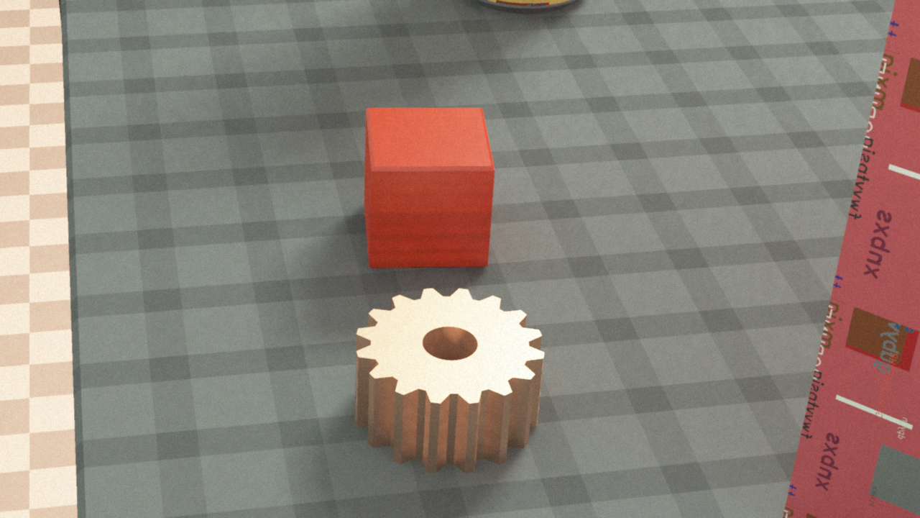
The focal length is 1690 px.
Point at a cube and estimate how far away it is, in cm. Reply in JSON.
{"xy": [428, 188], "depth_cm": 44.7}
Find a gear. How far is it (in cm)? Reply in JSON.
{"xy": [448, 380], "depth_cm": 38.9}
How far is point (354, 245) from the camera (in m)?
0.47
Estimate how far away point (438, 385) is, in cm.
38.7
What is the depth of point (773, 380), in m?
0.43
